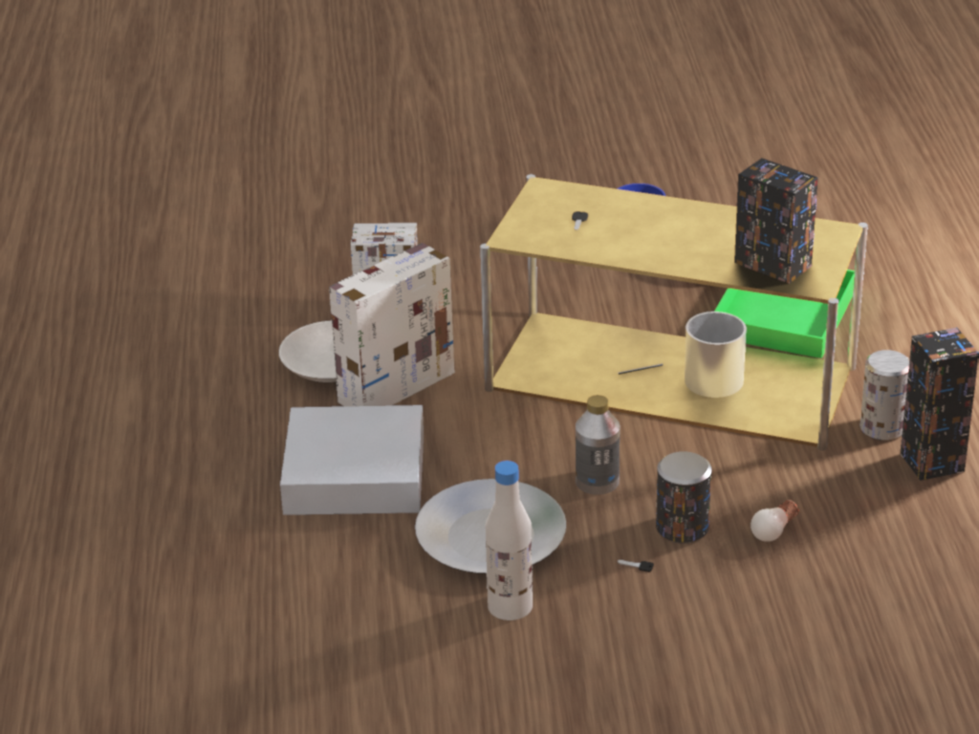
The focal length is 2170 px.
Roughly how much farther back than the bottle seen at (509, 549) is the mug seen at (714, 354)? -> About 0.43 meters further away.
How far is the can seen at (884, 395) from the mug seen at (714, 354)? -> approx 0.26 meters
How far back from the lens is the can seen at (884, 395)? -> Close to 3.15 meters.
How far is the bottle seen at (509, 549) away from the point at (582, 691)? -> Just about 0.21 meters.
